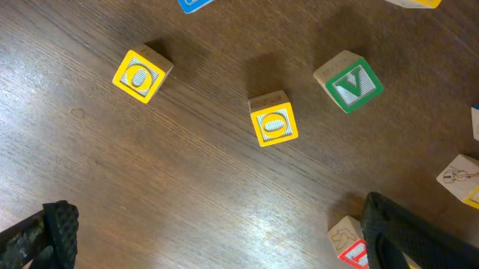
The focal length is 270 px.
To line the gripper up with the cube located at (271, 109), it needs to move 0.04 metres to the right.
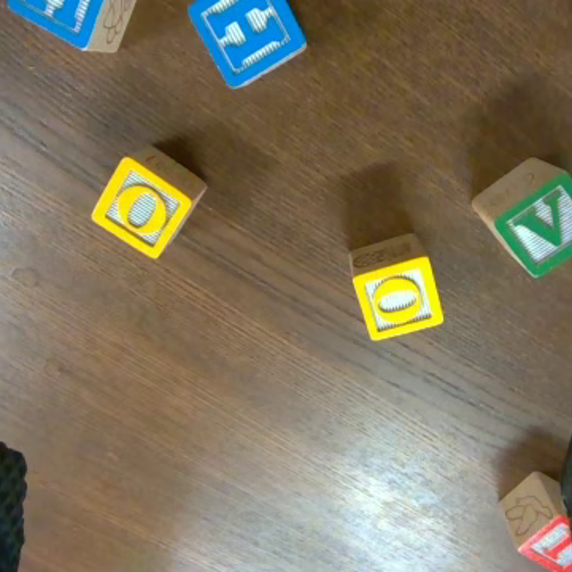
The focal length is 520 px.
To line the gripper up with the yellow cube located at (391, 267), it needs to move 0.04 metres to the right.
